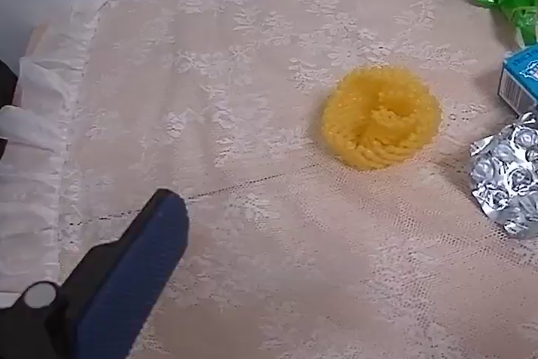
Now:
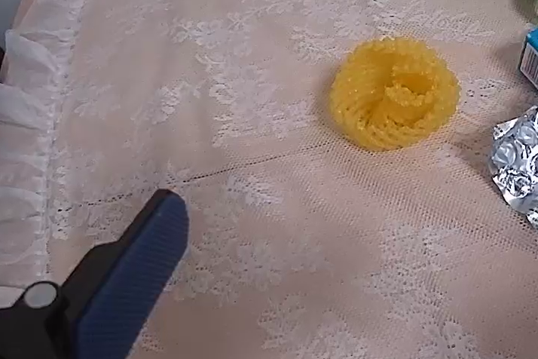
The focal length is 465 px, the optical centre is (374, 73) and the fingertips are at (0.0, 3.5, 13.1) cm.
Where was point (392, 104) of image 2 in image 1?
[379, 127]
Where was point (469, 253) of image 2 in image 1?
[451, 261]
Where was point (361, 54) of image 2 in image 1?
[350, 82]
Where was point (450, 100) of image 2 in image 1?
[432, 122]
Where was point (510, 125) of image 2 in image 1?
[486, 142]
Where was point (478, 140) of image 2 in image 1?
[459, 159]
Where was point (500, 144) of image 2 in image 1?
[478, 160]
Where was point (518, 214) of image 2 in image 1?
[496, 225]
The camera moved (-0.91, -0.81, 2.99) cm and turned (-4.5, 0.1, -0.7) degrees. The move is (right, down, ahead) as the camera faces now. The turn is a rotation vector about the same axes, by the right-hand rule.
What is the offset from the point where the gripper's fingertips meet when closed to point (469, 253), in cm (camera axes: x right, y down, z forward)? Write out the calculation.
Same point in image 1: (451, 261)
Lens distortion: significant, but it mostly cancels in the depth
Corrected for the turn = (451, 261) rotated by (4.5, -0.1, 0.7) degrees = (446, 221)
Parallax in y = 221 - 253 = -32 px
Pixels from centre = 221 - 73 = 148 px
Depth = (focal length * move down - pixels from centre * move ahead) / parallax = (465 * (-0.81) - 148 * 2.99) / (-32) = (-376.65 - 442.52) / (-32) = -819.17 / (-32) = 25.6 cm
Right of the camera ≈ 5.6 cm
Down from the camera ≈ 10.6 cm
Offset = (right, down, depth) - fingertips = (5.6, 10.6, 25.6) - (0.0, 3.5, 13.1) = (5.6, 7.1, 12.5) cm
Between the fingers? no
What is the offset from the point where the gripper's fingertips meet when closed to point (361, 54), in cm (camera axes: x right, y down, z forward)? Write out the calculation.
Same point in image 1: (350, 82)
Lens distortion: small
Corrected for the turn = (350, 82) rotated by (4.5, -0.1, 0.7) degrees = (349, 45)
Parallax in x = 349 - 361 = -12 px
Pixels from centre = 349 - 374 = -25 px
Depth = (focal length * move right - pixels from centre * move ahead) / parallax = (465 * (-0.91) - (-25) * 2.99) / (-12) = (-423.15 - (-74.75)) / (-12) = -348.4 / (-12) = 29.0 cm
Right of the camera = (x - centre x) * depth / focal length = (361 - 374) * 29.0 / 465 = -0.8 cm
Down from the camera = (y - centre y) * depth / focal length = (54 - 73) * 29.0 / 465 = -1.2 cm
Offset = (right, down, depth) - fingertips = (-0.8, -1.2, 29.0) - (0.0, 3.5, 13.1) = (-0.8, -4.7, 15.9) cm
Between the fingers? no
